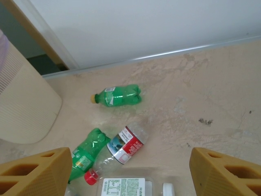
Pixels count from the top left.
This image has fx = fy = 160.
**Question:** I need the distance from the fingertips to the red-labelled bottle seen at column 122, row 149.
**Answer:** 27.4 cm away.

